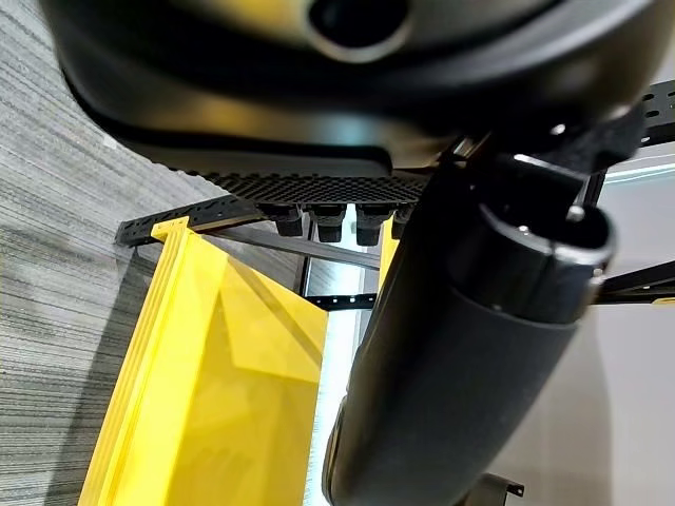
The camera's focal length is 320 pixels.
the point at x=29, y=101 farther than the point at x=477, y=422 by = 0.392 metres
the point at x=120, y=96 z distance from camera = 0.047 metres
more distant: the point at x=451, y=487 or the point at x=170, y=456 = The point at x=170, y=456
the point at x=571, y=289 range from camera = 0.050 metres
the point at x=398, y=372 camera distance = 0.067 metres
